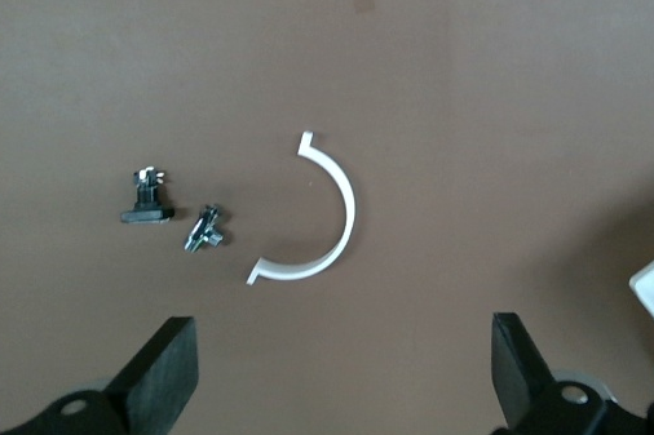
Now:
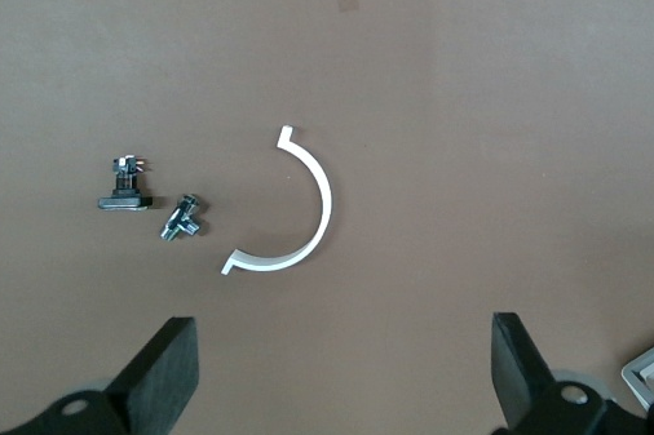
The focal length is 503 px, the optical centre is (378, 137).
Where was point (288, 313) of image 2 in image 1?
[316, 319]
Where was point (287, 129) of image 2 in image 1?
[307, 135]
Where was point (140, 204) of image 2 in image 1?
[162, 216]
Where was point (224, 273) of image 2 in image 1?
[249, 282]
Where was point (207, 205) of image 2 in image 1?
[230, 215]
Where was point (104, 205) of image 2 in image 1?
[126, 219]
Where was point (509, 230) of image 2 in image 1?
[537, 229]
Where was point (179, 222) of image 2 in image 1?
[202, 233]
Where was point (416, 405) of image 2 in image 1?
[448, 408]
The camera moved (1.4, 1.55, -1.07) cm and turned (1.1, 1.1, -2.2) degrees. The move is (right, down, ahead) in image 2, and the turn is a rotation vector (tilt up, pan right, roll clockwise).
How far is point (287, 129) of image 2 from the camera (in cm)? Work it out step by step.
Match in image 1: (307, 135)
Lens distortion: small
With the camera's turn undone = (307, 135) rotated by (-1.1, -1.1, 2.2) degrees = (297, 142)
Shift in y = 142 - 129 = 13 px
Pixels from centre = 142 - 137 = 5 px
Depth = (focal length × move down - pixels from centre × move ahead) / shift = (503 × 1.55 - 5 × (-1.07)) / 13 = (779.65 - (-5.35)) / 13 = 785 / 13 = 60.4 cm
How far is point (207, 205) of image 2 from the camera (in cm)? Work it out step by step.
Match in image 1: (230, 215)
Lens distortion: small
With the camera's turn undone = (230, 215) rotated by (-1.1, -1.1, 2.2) degrees = (216, 219)
Shift in y = 219 - 205 = 14 px
Pixels from centre = 219 - 137 = 82 px
Depth = (focal length × move down - pixels from centre × move ahead) / shift = (503 × 1.55 - 82 × (-1.07)) / 14 = (779.65 - (-87.74)) / 14 = 867.39 / 14 = 62.0 cm
